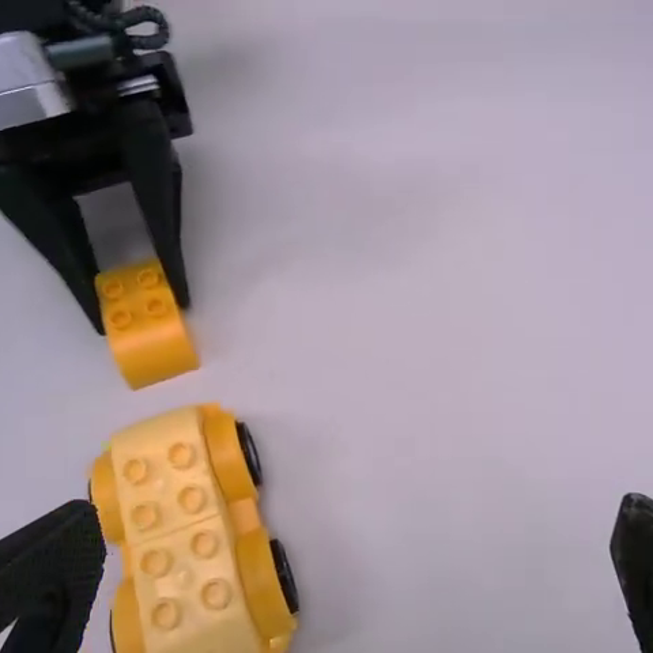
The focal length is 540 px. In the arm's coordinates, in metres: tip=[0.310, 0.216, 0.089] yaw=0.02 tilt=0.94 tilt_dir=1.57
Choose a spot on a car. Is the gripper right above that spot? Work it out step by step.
Car: at (188, 538)
Where the gripper would land: (349, 575)
Offset right in the image: about -0.054 m
Offset up in the image: about 0.009 m
Image right, in the arm's axes = (cos(yaw), sin(yaw)) = (cos(0.02), sin(0.02)) = (1.000, 0.020)
Image up, in the arm's axes = (-sin(yaw), cos(yaw)) = (-0.020, 1.000)
Move = offset right * image right + offset up * image up = -0.054 * (1.000, 0.020) + 0.009 * (-0.020, 1.000) = (-0.054, 0.008) m
Goal = tip + move = (0.310, 0.216) + (-0.054, 0.008) = (0.256, 0.224) m
Length of the move = sqrt((-0.054)^2 + 0.008^2) = 0.055 m
Lined up (within 0.02 m)? 0.055 >= 0.02, so no
